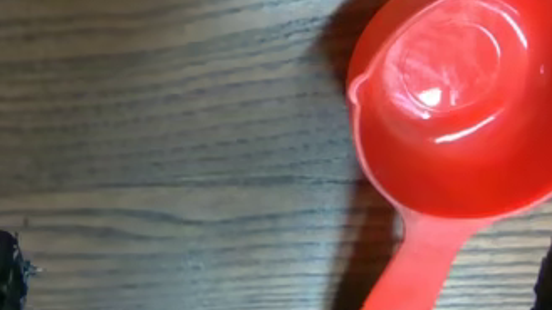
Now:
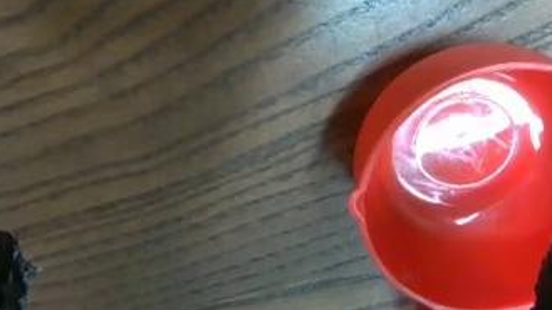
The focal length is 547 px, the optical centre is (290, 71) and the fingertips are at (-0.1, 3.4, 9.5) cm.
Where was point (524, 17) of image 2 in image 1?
out of view
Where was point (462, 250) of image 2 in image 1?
[434, 167]
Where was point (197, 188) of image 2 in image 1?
[183, 59]
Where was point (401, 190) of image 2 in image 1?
[386, 101]
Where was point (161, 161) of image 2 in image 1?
[154, 24]
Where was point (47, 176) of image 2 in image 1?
[27, 15]
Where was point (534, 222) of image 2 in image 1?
[503, 149]
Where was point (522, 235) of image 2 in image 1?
[490, 161]
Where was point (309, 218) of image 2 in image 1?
[287, 112]
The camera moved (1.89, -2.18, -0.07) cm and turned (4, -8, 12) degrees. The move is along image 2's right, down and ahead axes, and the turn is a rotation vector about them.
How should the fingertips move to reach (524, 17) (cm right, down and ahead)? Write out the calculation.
In image 1: out of view, so can't triangulate
Estimated depth: about 14.4 cm
Right of the camera = (x - centre x) * depth / focal length = (524 - 290) * 14.4 / 547 = 6.2 cm
Down from the camera = (y - centre y) * depth / focal length = (17 - 71) * 14.4 / 547 = -1.4 cm
From the fingertips = (right, down, depth) - fingertips = (6.2, -1.4, 14.4) - (-0.1, 3.4, 9.5) = (6.3, -4.8, 4.9) cm
Between the fingers? no
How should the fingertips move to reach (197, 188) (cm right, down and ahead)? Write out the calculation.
In image 1: (183, 59)
Lens distortion: small
With the camera's turn undone = (183, 59) rotated by (-4, 8, -12) degrees = (264, 111)
Parallax in y = 111 - 188 = -77 px
Pixels from centre = 111 - 71 = 40 px
Depth = (focal length * move down - pixels from centre * move ahead) / parallax = (547 * (-2.18) - 40 * (-0.07)) / (-77) = (-1192.46 - (-2.8)) / (-77) = -1189.66 / (-77) = 15.5 cm
Right of the camera = (x - centre x) * depth / focal length = (197 - 290) * 15.5 / 547 = -2.6 cm
Down from the camera = (y - centre y) * depth / focal length = (188 - 71) * 15.5 / 547 = 3.3 cm
From the fingertips = (right, down, depth) - fingertips = (-2.6, 3.3, 15.5) - (-0.1, 3.4, 9.5) = (-2.5, -0.1, 6.0) cm
Between the fingers? no
